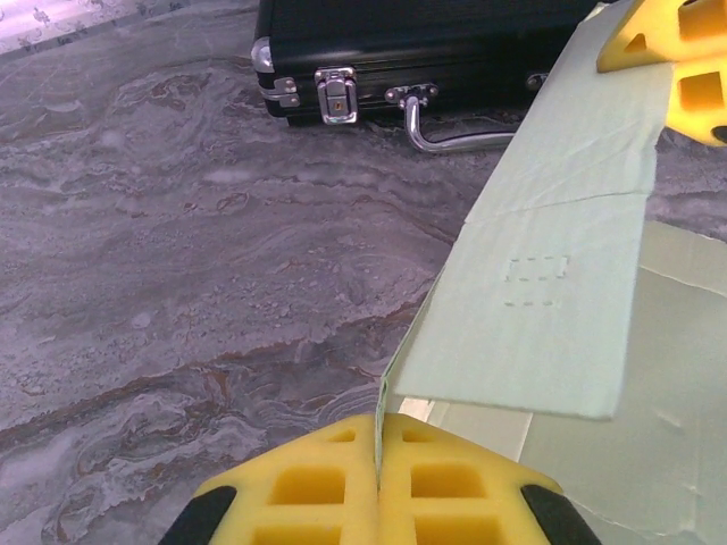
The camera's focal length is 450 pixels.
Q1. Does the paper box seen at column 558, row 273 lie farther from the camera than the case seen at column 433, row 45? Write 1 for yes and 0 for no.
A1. 0

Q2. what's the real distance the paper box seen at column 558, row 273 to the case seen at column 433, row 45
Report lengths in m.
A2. ~0.239 meters

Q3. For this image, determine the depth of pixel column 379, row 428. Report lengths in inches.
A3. ~3.1 inches

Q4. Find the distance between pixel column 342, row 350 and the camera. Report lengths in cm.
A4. ~23.4 centimeters

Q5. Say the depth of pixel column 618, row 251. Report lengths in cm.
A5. ~7.8 centimeters

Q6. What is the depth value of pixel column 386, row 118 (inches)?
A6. ~12.8 inches

